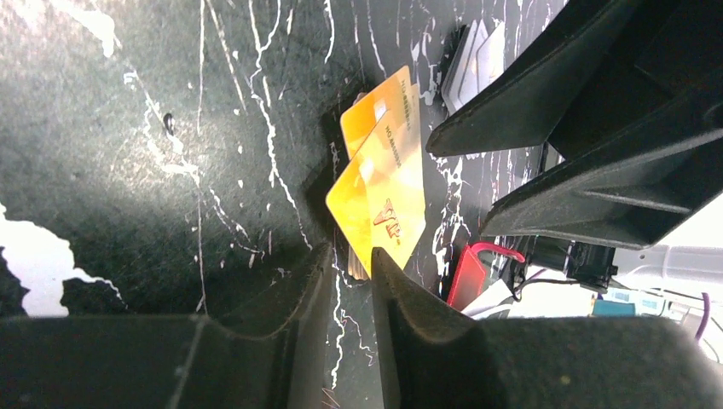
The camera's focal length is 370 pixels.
The estimated depth of the spot at 459,190 from the camera is 11.3 inches.
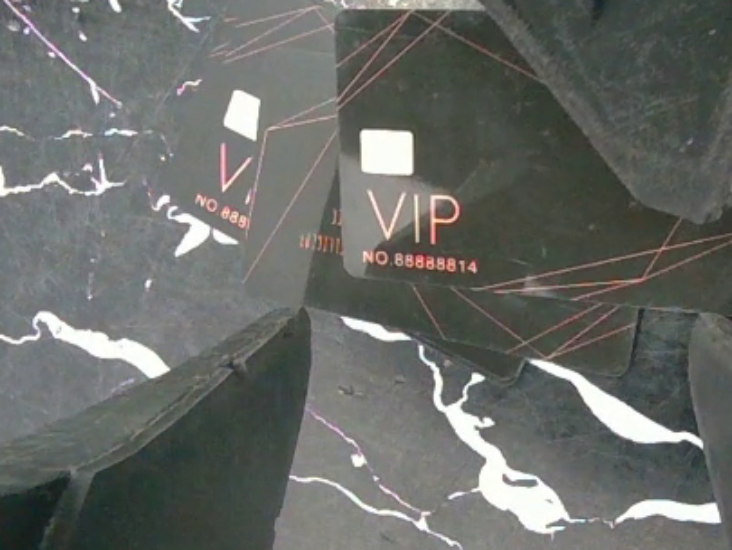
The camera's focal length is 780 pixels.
The estimated depth of the spot at 573,71 from the camera is 4.0 inches.
